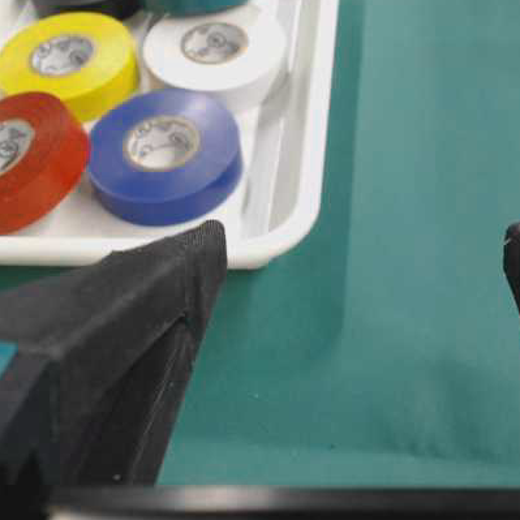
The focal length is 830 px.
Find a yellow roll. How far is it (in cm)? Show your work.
Position in the image: (74, 56)
Opposite edges: (12, 38), (136, 84)
Apparent size = sqrt((136 - 12)**2 + (84 - 38)**2) = 132 px
Actual size ~ 7.7 cm
Depth = focal length * actual size / apparent size = 830 * 7.7 / 132 = 48.4 cm
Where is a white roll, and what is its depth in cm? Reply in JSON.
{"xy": [228, 54], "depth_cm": 46.0}
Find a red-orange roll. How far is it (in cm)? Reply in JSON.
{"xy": [14, 160], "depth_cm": 39.9}
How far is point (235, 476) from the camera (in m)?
0.32
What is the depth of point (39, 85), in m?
0.44
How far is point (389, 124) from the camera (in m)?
0.44
